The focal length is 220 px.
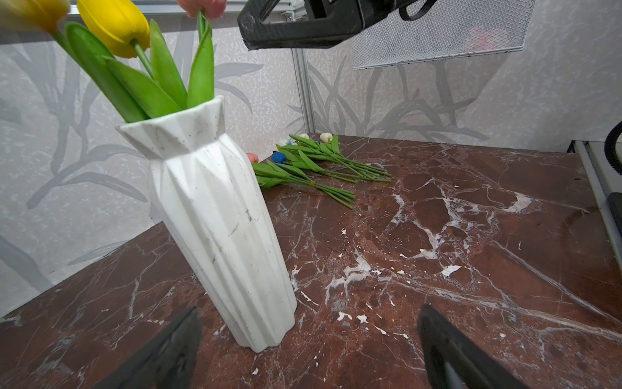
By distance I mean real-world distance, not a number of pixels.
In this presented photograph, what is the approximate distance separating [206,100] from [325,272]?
0.26 meters

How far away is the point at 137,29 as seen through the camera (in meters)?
0.14

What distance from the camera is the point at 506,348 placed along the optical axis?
211 mm

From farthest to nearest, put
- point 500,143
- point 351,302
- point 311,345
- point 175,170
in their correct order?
point 500,143 > point 351,302 > point 311,345 > point 175,170

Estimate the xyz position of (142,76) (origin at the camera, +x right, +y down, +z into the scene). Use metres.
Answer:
(-0.095, -0.062, 0.123)

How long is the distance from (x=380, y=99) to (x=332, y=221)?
473 millimetres

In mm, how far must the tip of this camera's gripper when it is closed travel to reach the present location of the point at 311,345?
184

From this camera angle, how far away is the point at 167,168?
148 mm

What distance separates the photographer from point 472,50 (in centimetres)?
44.0

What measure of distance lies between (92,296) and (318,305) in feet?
1.25

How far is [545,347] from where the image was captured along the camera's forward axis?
20.6cm

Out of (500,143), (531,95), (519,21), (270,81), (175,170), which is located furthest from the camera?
(270,81)

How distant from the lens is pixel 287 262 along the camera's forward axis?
346 millimetres

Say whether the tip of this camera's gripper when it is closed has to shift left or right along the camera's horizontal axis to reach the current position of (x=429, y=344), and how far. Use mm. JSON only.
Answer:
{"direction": "right", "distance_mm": 47}

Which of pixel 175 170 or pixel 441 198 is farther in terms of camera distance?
pixel 441 198

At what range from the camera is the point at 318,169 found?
1.843 feet

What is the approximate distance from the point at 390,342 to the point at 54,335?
460mm

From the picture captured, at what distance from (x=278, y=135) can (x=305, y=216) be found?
455 mm

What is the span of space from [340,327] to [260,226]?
6.09 inches

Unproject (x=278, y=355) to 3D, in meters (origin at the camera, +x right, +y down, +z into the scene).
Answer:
(-0.035, 0.167, 0.241)

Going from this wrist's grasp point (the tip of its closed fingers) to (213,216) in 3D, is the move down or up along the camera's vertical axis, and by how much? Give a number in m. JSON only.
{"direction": "up", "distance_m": 0.035}

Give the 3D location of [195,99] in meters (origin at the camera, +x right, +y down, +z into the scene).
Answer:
(-0.077, -0.059, 0.146)

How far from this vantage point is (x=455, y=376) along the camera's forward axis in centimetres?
7.5

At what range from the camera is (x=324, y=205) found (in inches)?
17.88

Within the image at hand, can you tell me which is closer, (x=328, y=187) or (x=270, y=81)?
(x=328, y=187)

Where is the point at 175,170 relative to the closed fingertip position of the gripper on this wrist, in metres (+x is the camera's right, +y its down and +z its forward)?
(-0.090, -0.065, 0.053)

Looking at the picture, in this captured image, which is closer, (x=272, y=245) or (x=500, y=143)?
(x=272, y=245)
